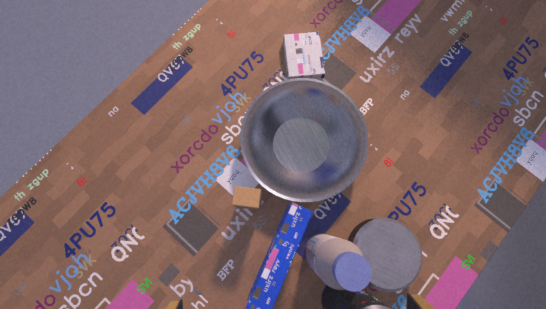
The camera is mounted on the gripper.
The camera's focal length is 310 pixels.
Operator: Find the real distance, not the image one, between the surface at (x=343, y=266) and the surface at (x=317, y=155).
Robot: 18.9 cm
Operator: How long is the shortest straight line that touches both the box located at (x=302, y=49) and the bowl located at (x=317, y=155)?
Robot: 2.1 cm
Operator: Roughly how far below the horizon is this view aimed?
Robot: 78°
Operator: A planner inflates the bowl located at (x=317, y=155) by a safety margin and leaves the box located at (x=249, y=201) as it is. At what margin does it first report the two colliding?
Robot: 0.6 cm
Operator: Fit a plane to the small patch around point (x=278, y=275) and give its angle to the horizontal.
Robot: 0°
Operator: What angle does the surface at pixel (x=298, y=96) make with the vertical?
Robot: 49°
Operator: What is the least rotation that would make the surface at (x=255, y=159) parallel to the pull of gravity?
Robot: 45°
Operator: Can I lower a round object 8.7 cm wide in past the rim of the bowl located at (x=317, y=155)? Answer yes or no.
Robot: yes
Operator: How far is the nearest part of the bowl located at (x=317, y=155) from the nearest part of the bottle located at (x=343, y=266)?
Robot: 4.1 cm
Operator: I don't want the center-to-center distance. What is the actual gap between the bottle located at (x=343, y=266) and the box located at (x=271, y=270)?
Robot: 1.8 cm
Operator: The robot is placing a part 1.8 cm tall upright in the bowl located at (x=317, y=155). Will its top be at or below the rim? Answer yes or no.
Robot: yes
